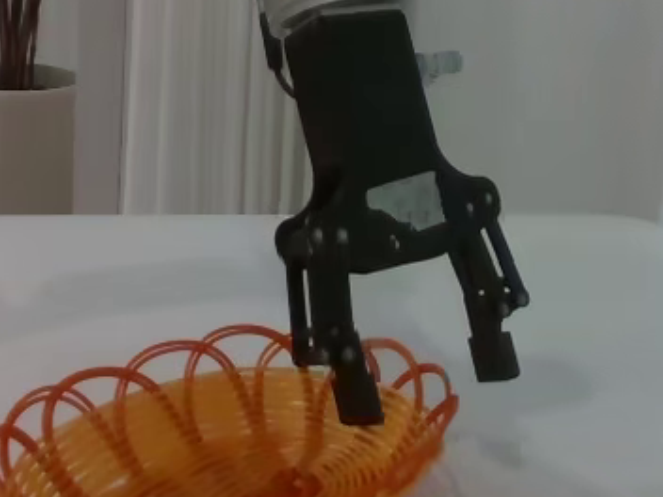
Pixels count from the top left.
Q: Pixel (x=230, y=23) vs pixel (x=415, y=285): how much deeper into the scene is the first?
A: 139.4cm
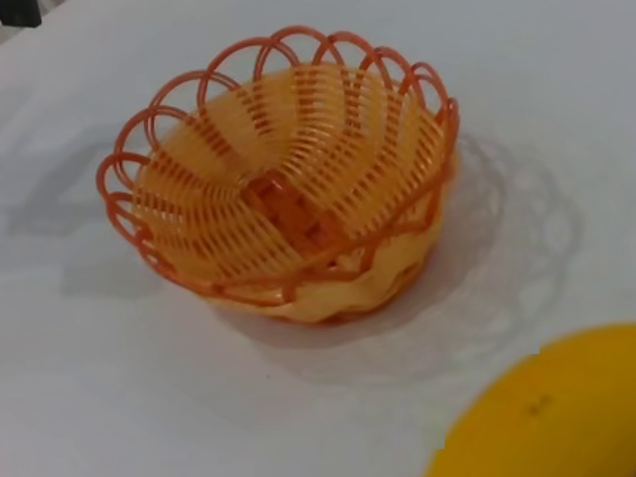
Q: Pixel (x=234, y=415) vs pixel (x=561, y=366): how much deeper into the scene is the first?
A: 6.1cm
